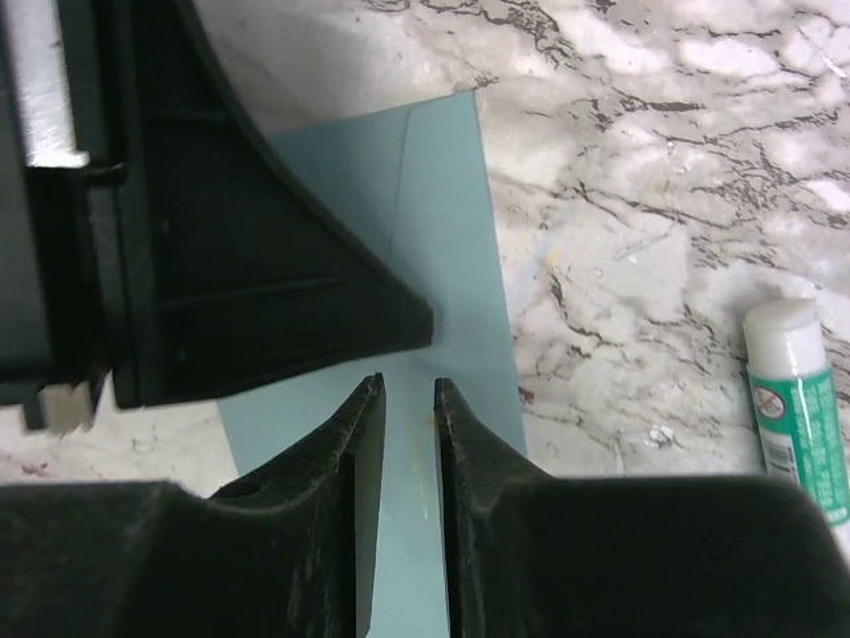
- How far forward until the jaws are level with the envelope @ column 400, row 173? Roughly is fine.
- 5 centimeters
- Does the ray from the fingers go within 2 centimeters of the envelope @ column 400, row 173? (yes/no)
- No
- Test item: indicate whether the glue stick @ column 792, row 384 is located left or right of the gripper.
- Right
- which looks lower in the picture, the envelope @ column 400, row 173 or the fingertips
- The fingertips
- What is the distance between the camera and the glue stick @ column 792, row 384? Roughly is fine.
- 14 centimeters
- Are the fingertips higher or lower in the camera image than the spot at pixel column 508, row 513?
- Higher
